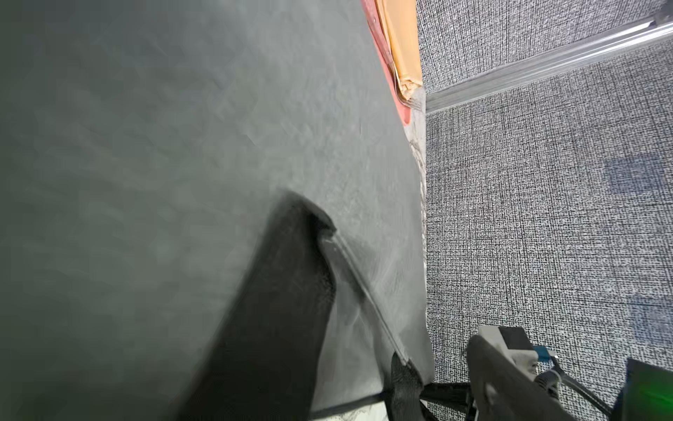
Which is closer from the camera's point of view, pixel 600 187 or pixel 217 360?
pixel 217 360

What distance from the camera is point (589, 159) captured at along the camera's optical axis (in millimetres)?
469

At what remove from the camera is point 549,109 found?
0.531 metres

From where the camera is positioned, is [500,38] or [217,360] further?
[500,38]

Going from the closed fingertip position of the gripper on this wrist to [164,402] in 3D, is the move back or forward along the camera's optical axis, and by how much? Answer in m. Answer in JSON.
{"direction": "back", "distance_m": 0.033}

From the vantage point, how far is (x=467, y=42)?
1.760 ft

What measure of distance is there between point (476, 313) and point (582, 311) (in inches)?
6.55

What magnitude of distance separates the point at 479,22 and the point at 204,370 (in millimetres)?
688

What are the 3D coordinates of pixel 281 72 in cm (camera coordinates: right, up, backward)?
(-2.8, 6.1, -10.9)

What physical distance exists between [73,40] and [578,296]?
0.634 metres

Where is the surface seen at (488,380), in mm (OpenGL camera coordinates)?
(49, -52, -78)

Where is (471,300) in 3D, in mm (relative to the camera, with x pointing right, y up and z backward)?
(276, -174, -500)

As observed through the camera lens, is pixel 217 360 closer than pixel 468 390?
Yes

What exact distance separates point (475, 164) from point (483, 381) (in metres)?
0.595

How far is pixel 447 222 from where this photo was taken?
0.573 m

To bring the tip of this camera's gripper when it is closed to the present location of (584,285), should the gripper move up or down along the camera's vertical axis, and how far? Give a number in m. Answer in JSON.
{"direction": "down", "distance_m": 0.071}

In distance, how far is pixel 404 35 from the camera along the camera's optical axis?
15.50 inches

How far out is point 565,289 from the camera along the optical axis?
1.409 ft

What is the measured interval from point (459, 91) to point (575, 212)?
376mm

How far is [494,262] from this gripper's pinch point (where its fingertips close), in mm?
520

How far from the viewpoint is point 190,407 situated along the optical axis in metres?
0.071

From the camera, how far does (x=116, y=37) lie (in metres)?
0.067

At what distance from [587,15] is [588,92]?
0.451ft

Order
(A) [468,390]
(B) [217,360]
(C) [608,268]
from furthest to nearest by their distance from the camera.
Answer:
1. (C) [608,268]
2. (A) [468,390]
3. (B) [217,360]

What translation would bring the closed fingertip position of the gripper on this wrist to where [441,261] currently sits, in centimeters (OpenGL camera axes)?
(23.5, -5.7, -45.8)

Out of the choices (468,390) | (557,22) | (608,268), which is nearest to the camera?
(468,390)

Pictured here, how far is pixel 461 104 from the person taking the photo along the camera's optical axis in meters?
0.641
